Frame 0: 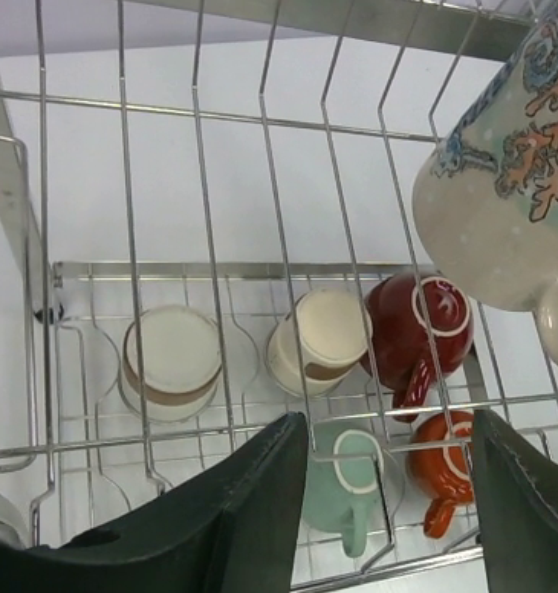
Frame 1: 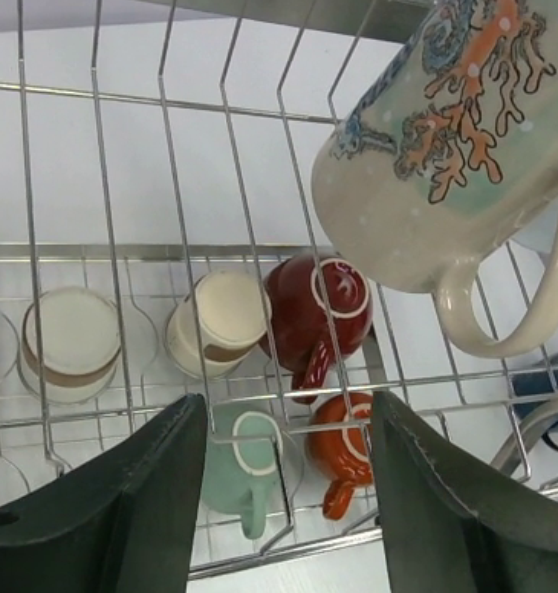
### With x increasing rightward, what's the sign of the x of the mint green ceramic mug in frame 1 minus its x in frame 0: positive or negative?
Negative

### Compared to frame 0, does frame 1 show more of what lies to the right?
Yes

